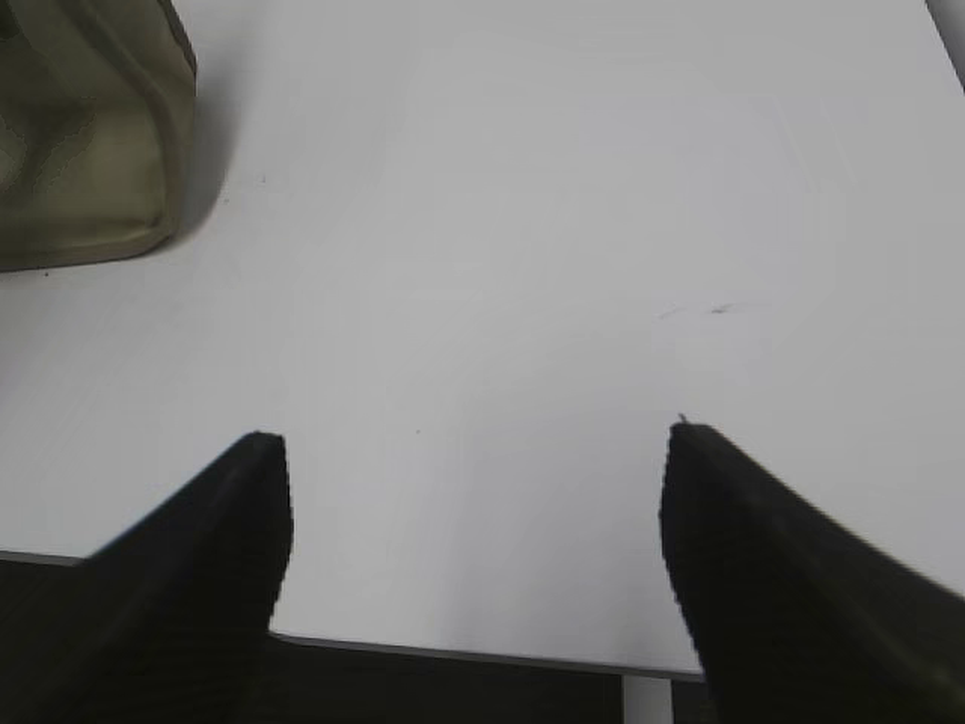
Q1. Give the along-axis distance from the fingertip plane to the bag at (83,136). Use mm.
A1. Close to 266 mm.

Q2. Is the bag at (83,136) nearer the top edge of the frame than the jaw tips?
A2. Yes.

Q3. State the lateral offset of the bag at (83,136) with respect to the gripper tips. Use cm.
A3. Roughly 18.2 cm to the left for the bag at (83,136).

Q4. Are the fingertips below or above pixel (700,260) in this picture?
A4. The fingertips appear below pixel (700,260) in the picture.

